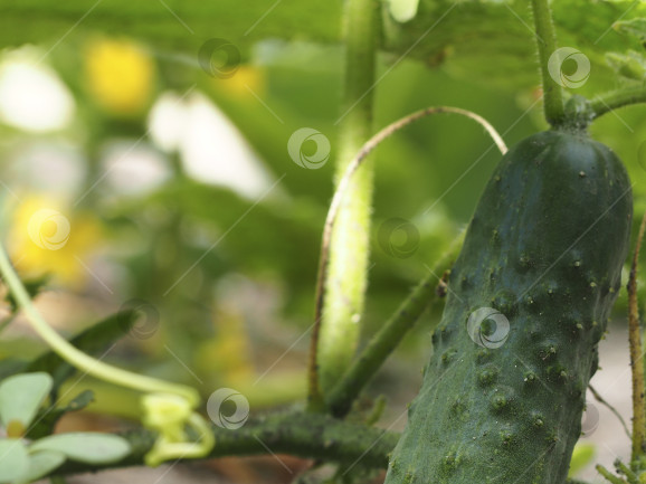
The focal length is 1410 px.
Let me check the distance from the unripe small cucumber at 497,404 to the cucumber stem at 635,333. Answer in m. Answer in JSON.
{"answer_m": 0.045}
